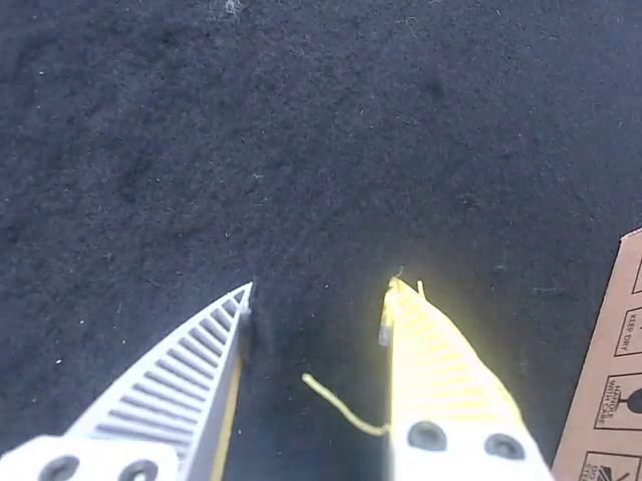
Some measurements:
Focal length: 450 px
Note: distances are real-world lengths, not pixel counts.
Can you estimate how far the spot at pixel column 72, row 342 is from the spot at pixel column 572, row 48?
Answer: ~12.5 inches
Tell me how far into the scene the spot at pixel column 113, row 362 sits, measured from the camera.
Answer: It's 6.2 inches away.
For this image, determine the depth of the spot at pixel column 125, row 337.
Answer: Around 6.4 inches.
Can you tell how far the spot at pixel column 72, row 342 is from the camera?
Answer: Close to 6.2 inches.
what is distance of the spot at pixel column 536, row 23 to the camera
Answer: I'd say 11.3 inches.
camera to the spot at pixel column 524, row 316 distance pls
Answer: Estimated at 7.9 inches.
